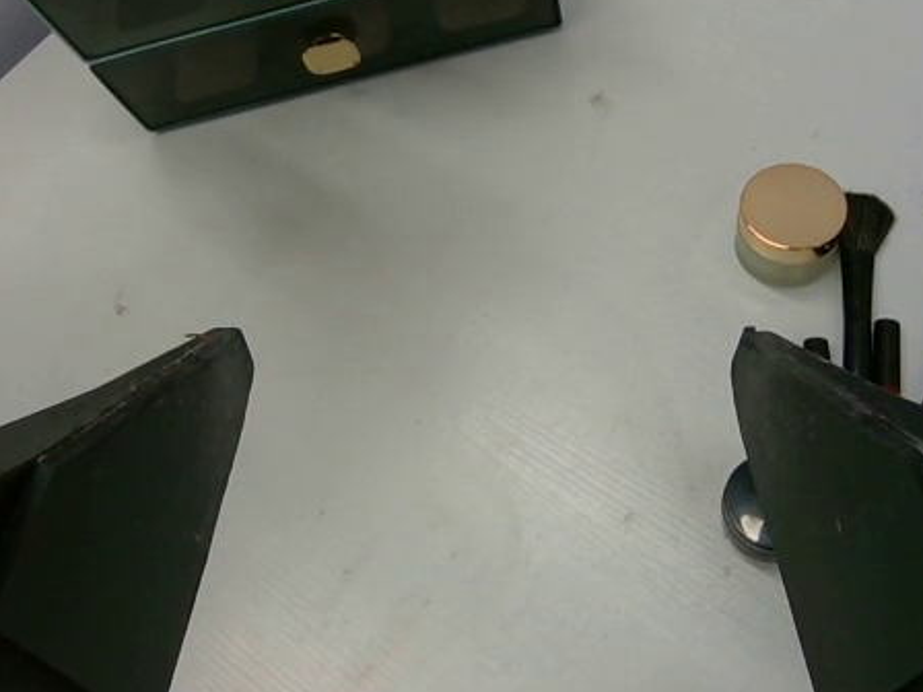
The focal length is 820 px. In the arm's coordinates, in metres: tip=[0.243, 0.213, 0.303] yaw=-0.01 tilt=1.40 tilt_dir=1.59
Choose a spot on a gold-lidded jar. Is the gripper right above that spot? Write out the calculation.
Gold-lidded jar: pixel (792, 204)
Spot straight below the gripper: (612, 580)
Offset right in the image: about 0.113 m
Offset up in the image: about 0.178 m
Image right, in the arm's axes = (cos(yaw), sin(yaw)) = (cos(-0.01), sin(-0.01)) = (1.000, -0.010)
Image up, in the arm's axes = (-sin(yaw), cos(yaw)) = (0.010, 1.000)
Move = offset right * image right + offset up * image up = 0.113 * (1.000, -0.010) + 0.178 * (0.010, 1.000) = (0.115, 0.177) m
Goal = tip + move = (0.243, 0.213) + (0.115, 0.177) = (0.358, 0.390) m
Distance to move = sqrt(0.115^2 + 0.177^2) = 0.211 m
Lined up (within 0.02 m)? 0.211 >= 0.02, so no
